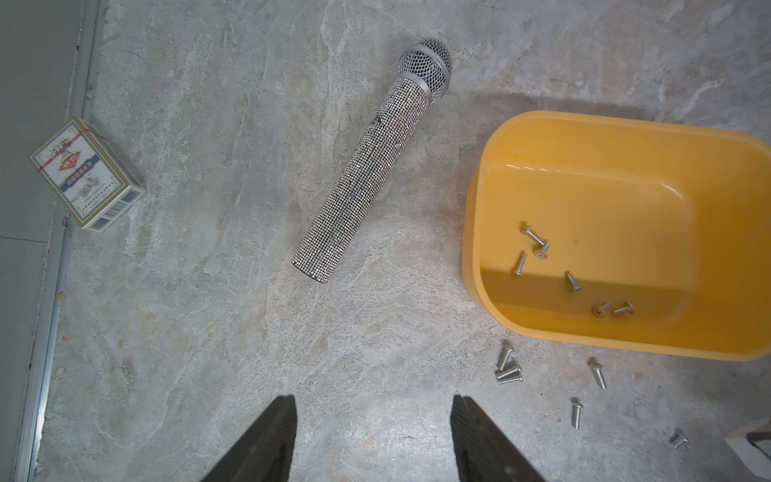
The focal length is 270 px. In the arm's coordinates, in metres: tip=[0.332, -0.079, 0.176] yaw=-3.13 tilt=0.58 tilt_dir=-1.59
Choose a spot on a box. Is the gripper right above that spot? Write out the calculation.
Box: at (89, 178)
Spot straight below the gripper: (372, 327)
Offset right in the picture ≈ -0.264 m
Offset up in the picture ≈ 0.134 m
Picture right, in the arm's axes = (cos(yaw), sin(yaw)) = (cos(-3.13), sin(-3.13)) = (-1.000, -0.012)
Picture up, in the arm's axes = (-sin(yaw), cos(yaw)) = (0.012, -1.000)
Move = offset right * picture right + offset up * picture up = -0.264 * (-1.000, -0.012) + 0.134 * (0.012, -1.000) = (0.266, -0.131) m
New position = tip + move = (0.332, -0.079) + (0.266, -0.131) = (0.598, -0.210) m
Distance to move = sqrt(0.266^2 + (-0.131)^2) = 0.297 m
Lined up (within 0.02 m)? 0.297 >= 0.02, so no
